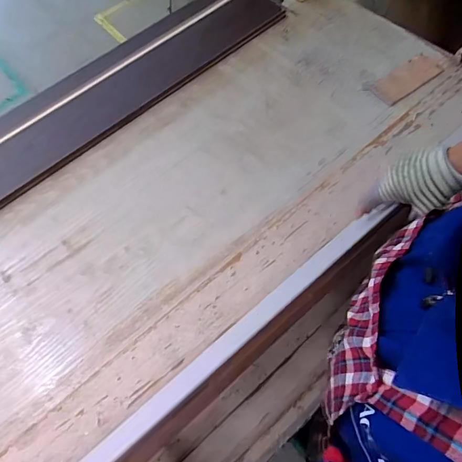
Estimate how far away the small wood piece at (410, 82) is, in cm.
93.1
